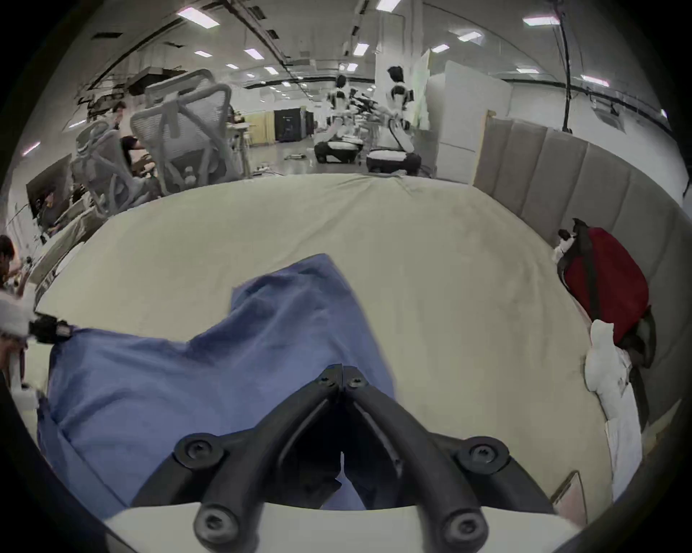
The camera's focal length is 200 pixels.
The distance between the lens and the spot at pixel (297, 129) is 4.935 m.
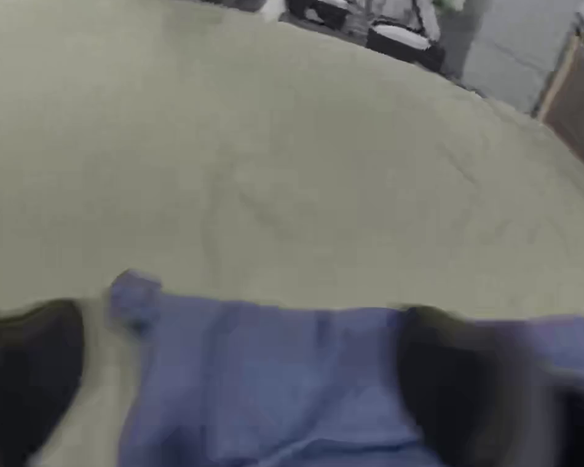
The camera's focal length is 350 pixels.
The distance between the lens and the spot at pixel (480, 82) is 2.860 m.
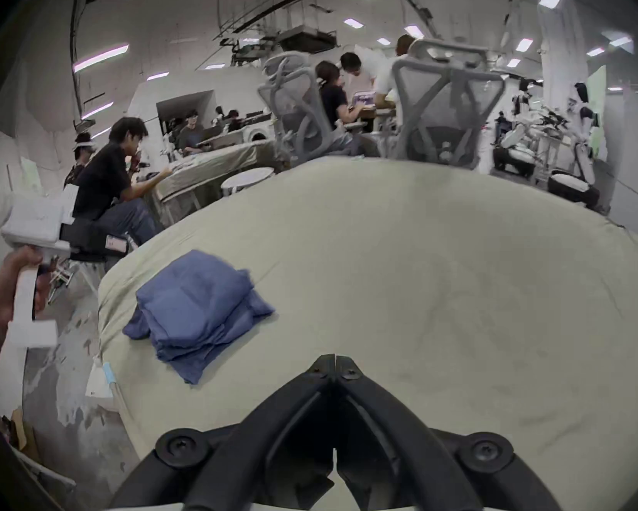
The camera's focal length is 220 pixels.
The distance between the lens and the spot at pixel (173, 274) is 0.303 m.
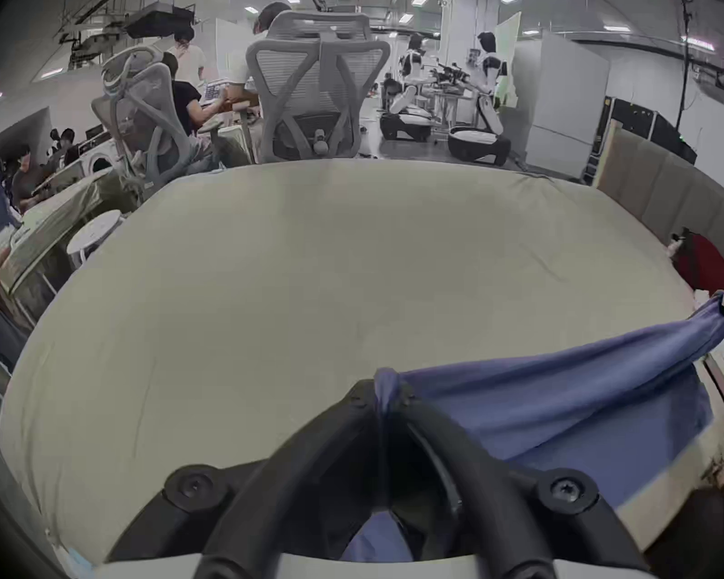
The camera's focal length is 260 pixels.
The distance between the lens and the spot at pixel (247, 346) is 0.306 m.
